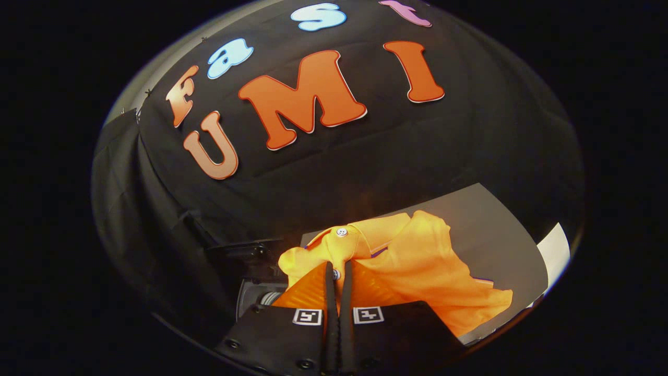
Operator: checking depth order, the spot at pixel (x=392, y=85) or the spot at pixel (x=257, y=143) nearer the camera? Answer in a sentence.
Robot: Looking at the spot at pixel (x=392, y=85) and the spot at pixel (x=257, y=143), the camera sits closer to the spot at pixel (x=392, y=85).
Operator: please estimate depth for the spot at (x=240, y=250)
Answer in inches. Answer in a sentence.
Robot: The photo places the spot at (x=240, y=250) at a depth of 16.4 in.
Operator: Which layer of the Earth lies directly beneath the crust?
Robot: The mantle.
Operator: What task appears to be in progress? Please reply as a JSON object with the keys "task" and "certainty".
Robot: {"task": "handling an orange cloth item, possibly to fold or arrange it", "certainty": "moderate"}
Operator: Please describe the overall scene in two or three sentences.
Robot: The photograph is a wide-angle, fisheye view with dark borders, showing a black gripper whose fingers bear black-and-white square markers. In front of the gripper, an orange cloth item lies on a dark surface. Behind it, a black backdrop displays colourful letters that read "Fast UMI".
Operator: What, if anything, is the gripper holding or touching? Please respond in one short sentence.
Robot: The gripper's fingers appear to be touching a piece of orange fabric.
